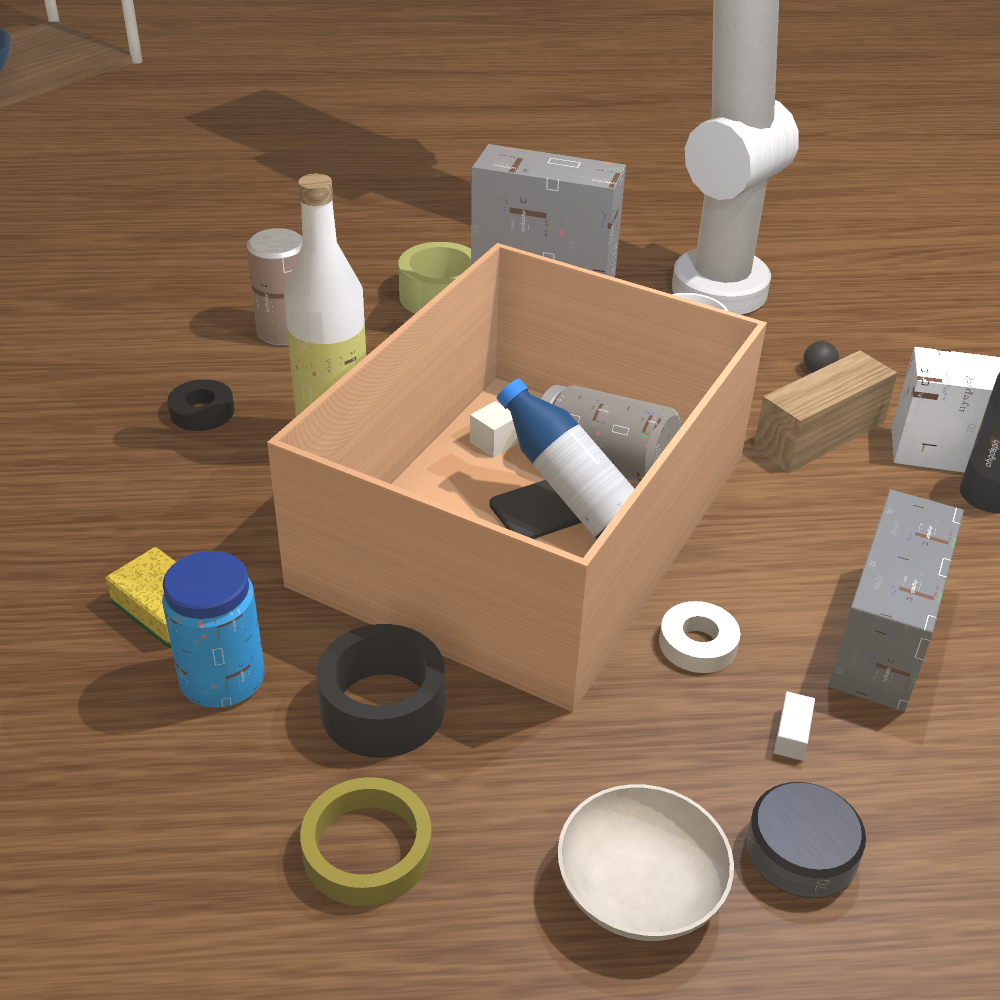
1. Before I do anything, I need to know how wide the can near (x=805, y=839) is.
3.3 inches
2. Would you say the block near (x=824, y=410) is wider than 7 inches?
no
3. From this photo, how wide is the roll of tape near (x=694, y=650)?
2.7 inches
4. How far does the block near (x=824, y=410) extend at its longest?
6.7 inches
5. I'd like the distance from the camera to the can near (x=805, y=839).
37.0 inches
